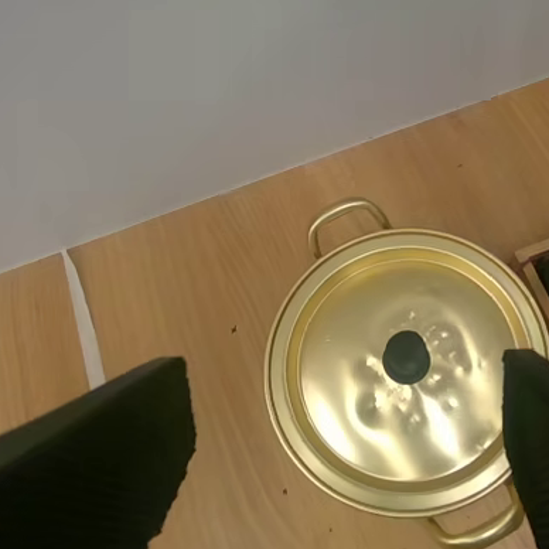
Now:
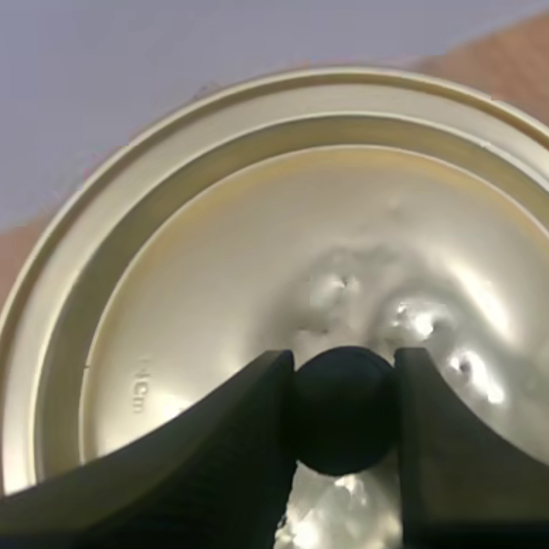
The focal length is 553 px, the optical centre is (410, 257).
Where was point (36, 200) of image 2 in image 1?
[203, 198]
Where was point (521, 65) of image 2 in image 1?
[520, 120]
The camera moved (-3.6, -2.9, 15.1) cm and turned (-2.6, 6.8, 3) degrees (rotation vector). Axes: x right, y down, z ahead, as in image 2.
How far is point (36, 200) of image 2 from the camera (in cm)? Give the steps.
Same point in image 1: (203, 198)
Lens distortion: too large to triangulate
Depth ≈ 28.1 cm
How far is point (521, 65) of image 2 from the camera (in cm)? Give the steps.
Same point in image 1: (520, 120)
Lens distortion: small
Corrected for the turn = (520, 120) rotated by (2.6, -6.8, -3) degrees = (446, 92)
Parallax in x = 446 − 521 = -75 px
Pixels from centre = 446 − 410 = 36 px
Depth = (focal length × move right − pixels from centre × move ahead) / parallax = (553 × (-3.6) − 36 × 15.1) / (-75) = (-1990.8 − 543.6) / (-75) = -2534.4 / (-75) = 33.8 cm
